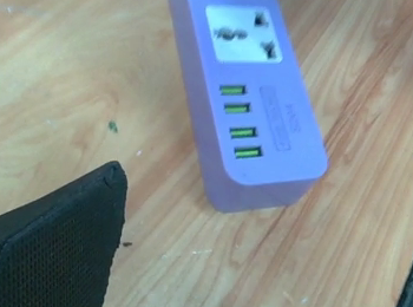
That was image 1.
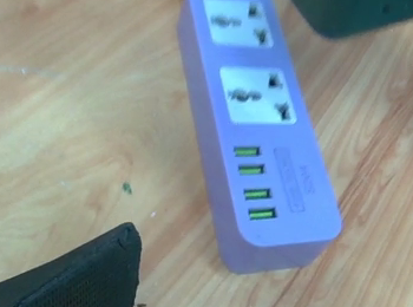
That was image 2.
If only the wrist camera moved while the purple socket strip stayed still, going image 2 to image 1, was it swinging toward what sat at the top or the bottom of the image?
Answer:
the bottom
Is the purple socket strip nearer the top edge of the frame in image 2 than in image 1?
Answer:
no
